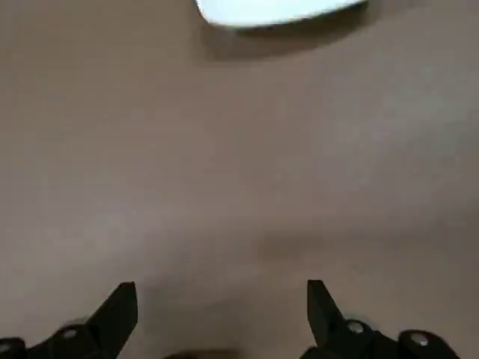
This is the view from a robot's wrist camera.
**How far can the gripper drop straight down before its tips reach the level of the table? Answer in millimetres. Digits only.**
79

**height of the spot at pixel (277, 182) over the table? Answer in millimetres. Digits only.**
0

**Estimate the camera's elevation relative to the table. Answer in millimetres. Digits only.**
232

